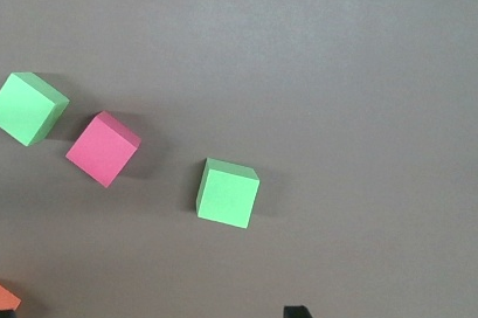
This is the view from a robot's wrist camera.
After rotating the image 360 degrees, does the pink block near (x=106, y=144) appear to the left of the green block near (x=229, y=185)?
yes
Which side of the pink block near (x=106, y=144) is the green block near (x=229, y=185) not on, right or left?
left
